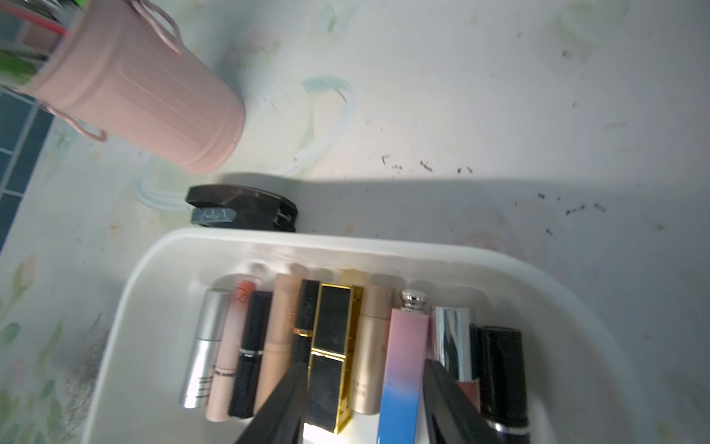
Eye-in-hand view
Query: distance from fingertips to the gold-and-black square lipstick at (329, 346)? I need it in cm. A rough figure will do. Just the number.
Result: 5
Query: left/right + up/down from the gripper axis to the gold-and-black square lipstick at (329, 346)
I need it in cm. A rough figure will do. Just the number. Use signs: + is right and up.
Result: (-2, -3)
